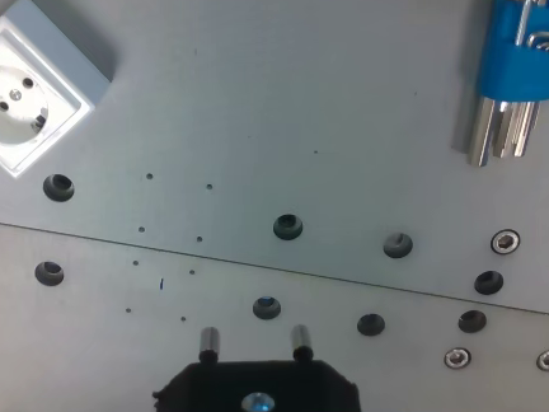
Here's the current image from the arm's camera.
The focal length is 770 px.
spatial distance the white socket at (x=18, y=99) to point (x=134, y=36): 7.0 centimeters.
direct distance the blue holder at (x=529, y=9)–the grey metal plate at (x=314, y=84): 11.4 centimeters.
the grey metal plate at (x=314, y=84) depth: 43.6 centimeters.
the blue holder at (x=529, y=9) depth value: 40.4 centimeters.
point (x=258, y=69) ↔ point (x=131, y=106) distance: 7.3 centimeters.
shallower of point (x=242, y=322) and point (x=258, y=69): Point (x=258, y=69).
